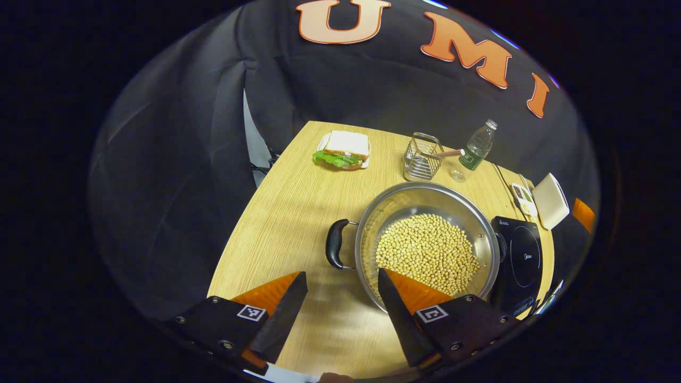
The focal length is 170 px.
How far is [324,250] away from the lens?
304 millimetres

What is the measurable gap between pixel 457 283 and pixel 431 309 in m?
0.280

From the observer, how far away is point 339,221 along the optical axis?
0.270 m

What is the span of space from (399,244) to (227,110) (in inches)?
31.44

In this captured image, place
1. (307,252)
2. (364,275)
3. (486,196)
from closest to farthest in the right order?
(364,275) → (307,252) → (486,196)

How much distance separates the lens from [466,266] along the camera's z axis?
0.250m

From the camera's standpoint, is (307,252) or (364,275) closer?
(364,275)

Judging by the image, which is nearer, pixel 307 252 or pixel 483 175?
pixel 307 252

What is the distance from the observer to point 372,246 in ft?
0.930

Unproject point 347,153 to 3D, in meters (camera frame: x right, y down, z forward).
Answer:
(0.018, -0.119, 0.429)

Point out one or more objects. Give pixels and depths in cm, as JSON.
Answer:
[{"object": "desk", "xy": [287, 213], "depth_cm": 35.6}]

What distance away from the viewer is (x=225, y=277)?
24.1 cm

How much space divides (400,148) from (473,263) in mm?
460

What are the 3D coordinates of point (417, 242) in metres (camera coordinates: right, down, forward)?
(0.155, 0.110, 0.302)

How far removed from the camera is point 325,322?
20.7 centimetres

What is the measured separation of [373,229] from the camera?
28.7 centimetres

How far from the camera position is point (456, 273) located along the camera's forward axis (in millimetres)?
246

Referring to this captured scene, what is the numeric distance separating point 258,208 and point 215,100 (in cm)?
53.9
